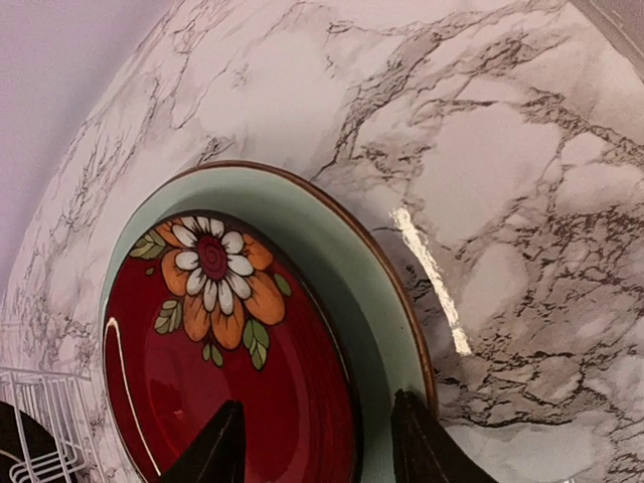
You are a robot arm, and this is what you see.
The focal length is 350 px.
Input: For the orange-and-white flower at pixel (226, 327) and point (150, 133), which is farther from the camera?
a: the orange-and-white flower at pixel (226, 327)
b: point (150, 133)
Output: b
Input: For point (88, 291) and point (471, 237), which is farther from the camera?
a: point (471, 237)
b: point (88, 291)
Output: b
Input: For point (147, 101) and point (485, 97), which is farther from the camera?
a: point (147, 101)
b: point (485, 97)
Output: a
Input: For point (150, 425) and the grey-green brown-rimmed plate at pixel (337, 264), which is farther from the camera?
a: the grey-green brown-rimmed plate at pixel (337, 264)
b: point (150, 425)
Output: b
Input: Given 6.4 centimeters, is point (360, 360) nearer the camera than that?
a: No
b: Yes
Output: a
